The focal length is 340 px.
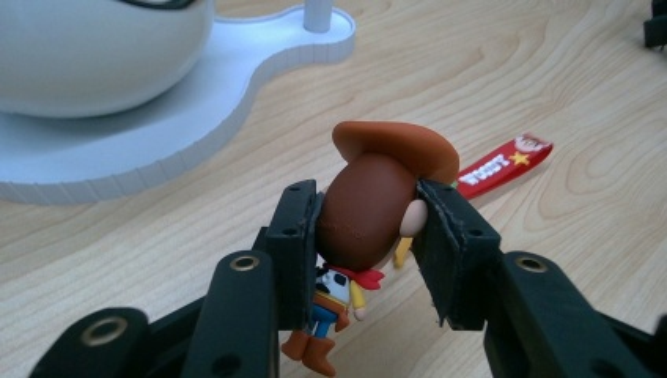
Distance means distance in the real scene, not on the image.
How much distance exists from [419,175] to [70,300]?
0.14 m

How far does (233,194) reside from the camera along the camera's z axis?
0.17 m

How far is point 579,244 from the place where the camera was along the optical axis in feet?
0.57

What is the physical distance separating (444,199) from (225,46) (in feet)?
0.65

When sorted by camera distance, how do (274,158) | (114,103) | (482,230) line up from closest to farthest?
(482,230)
(114,103)
(274,158)

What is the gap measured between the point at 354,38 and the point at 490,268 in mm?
229

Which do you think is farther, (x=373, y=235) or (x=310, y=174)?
(x=310, y=174)

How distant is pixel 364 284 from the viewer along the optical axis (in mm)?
92

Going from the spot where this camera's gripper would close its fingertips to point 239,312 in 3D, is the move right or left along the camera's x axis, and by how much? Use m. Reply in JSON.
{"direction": "left", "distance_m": 0.025}

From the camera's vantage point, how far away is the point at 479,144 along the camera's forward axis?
0.694 ft

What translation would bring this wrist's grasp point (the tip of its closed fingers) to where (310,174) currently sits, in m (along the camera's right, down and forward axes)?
(-0.022, -0.016, 0.071)

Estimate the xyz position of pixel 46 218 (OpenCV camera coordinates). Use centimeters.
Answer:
(-13.1, 1.3, 15.5)

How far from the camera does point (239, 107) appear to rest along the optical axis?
7.73 inches

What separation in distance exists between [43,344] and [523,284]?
15.9 centimetres

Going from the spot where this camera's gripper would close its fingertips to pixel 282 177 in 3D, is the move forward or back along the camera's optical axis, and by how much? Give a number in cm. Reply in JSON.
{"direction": "forward", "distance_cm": 6.8}

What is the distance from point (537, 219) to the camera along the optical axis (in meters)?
0.18

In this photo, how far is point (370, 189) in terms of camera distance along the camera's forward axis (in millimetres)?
95

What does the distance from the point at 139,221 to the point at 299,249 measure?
0.12 meters

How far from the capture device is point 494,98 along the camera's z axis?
9.55 inches

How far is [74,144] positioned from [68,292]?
7.3 cm

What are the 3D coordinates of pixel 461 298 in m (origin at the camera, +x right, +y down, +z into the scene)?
(0.028, 0.024, 0.076)

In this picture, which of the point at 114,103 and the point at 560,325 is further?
the point at 114,103

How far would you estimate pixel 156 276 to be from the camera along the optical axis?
143mm

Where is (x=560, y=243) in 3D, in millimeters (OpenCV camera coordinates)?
(116, 27, 173)

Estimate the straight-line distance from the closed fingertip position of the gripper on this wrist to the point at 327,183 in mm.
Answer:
70

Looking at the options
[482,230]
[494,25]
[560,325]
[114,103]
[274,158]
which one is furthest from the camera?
[494,25]

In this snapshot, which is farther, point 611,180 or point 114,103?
point 611,180
